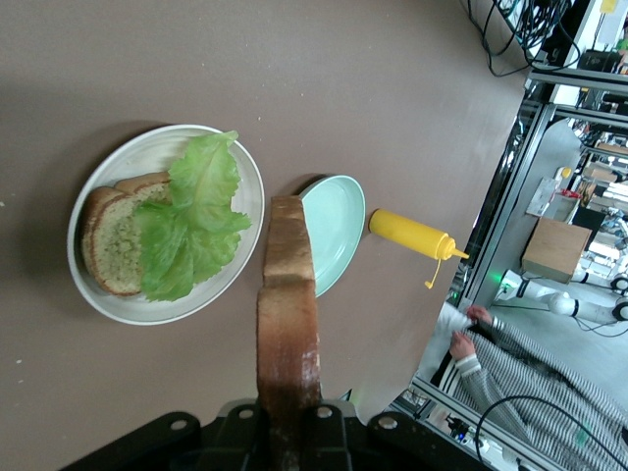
Can you tell me which is farther away, the point at (x=379, y=305) or the ruffled lettuce leaf at (x=191, y=226)?
Answer:
the point at (x=379, y=305)
From the camera, how far is the slice at (x=287, y=325)?
Answer:
roughly 11.7 cm
From the camera, how far is the beige plate at (x=148, y=311)?
Answer:
roughly 38.0 cm
For this image, is the point at (x=364, y=301) less than 37 cm away from the camera?
Answer:
no
